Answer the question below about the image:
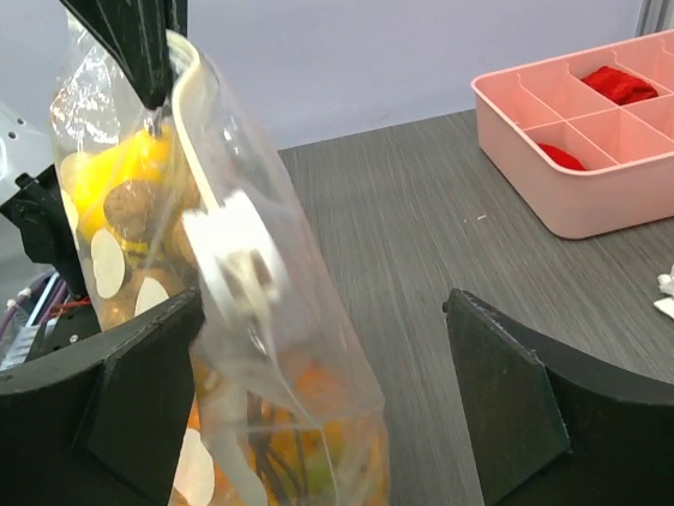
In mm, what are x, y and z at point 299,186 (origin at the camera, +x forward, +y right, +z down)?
(607, -49, -86)

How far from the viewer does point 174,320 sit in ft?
0.379

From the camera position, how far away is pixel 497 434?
10.4cm

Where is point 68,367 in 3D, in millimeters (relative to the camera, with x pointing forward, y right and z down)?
(82, -47, 20)

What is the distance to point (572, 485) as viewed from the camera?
7.2 centimetres

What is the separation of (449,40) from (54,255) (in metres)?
0.582

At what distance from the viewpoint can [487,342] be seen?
0.110 metres

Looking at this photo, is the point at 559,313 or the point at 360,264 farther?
the point at 360,264

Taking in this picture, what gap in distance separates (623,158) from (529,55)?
0.283 m

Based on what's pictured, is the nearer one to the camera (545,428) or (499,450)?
(545,428)

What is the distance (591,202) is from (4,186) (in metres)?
0.508

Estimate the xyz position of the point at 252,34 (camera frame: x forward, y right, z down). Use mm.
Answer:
(651, -119, -308)

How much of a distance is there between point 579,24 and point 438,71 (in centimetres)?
21.2

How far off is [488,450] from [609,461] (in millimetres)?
50

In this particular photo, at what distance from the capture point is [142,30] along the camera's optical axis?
0.546ft

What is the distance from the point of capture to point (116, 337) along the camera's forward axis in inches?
3.90

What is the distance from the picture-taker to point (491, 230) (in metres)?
0.478

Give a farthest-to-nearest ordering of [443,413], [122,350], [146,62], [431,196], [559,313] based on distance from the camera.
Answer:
[431,196] > [559,313] > [443,413] > [146,62] > [122,350]

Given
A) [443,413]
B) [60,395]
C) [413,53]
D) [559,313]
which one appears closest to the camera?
[60,395]

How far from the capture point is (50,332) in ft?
1.560

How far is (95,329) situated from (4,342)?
0.112m

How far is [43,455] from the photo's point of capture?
0.213 ft

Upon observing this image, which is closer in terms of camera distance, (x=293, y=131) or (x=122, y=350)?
(x=122, y=350)
